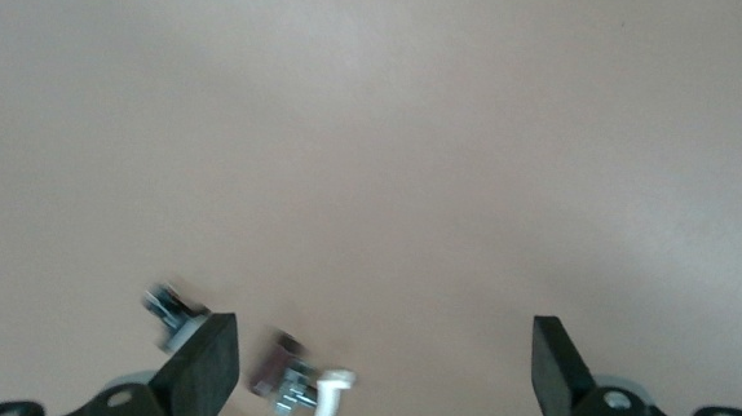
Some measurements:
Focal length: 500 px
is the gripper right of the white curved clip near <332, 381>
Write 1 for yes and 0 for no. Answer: 1
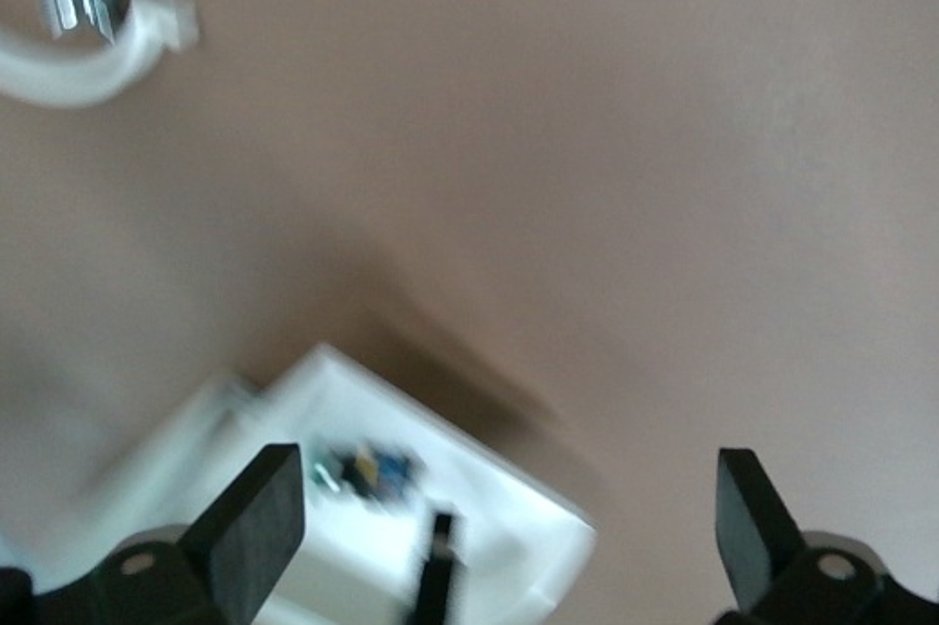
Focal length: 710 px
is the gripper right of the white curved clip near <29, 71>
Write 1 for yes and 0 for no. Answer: 1
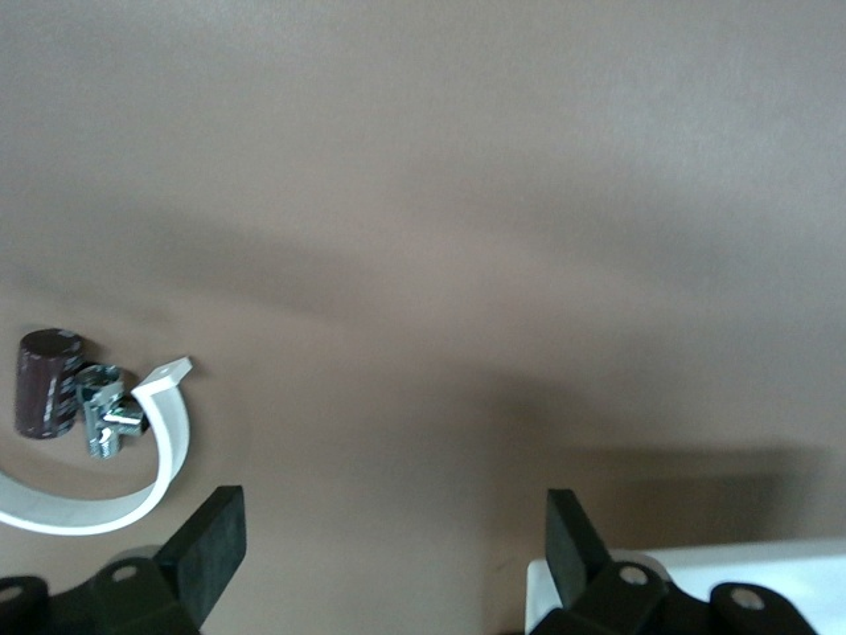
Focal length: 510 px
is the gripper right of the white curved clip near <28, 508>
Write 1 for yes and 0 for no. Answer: 1
